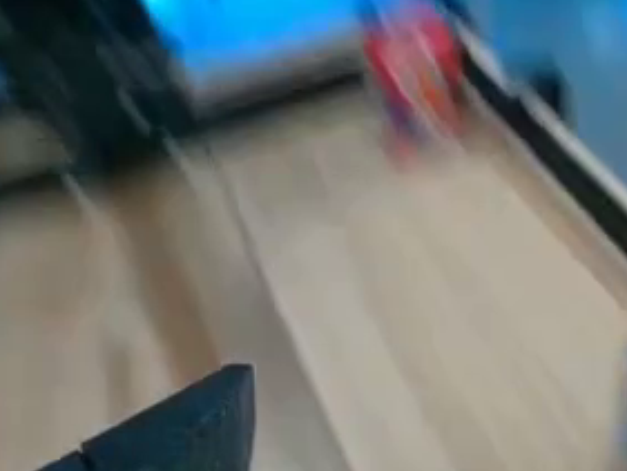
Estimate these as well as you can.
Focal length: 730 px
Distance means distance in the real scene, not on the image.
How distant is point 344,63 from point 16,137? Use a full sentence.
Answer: In the real scene, point 16,137 and point 344,63 are separated by 39.6 centimeters, point to point.
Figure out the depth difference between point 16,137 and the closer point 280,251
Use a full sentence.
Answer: In this image, point 16,137 is behind point 280,251 by roughly 31.1 centimeters.
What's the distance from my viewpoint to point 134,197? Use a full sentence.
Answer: Seen from the camera, point 134,197 lies at a depth of 76.2 centimeters.
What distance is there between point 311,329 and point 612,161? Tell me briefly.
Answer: The distance separating point 311,329 and point 612,161 is roughly 175.2 centimeters.
